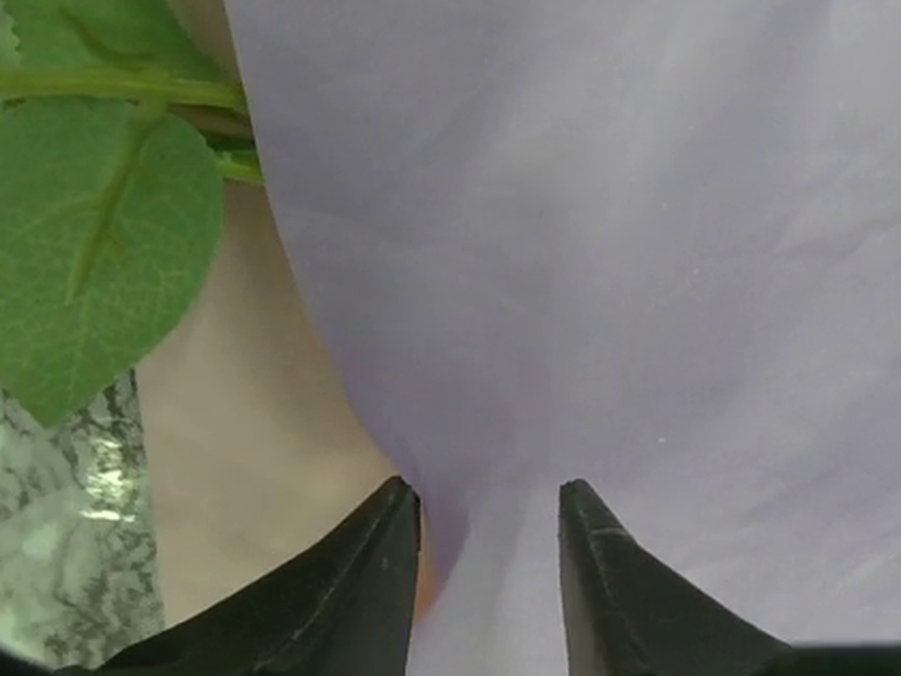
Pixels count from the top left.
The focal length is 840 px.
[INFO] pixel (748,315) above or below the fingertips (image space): above
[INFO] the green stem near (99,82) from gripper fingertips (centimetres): 8.8
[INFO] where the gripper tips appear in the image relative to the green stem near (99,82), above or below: below
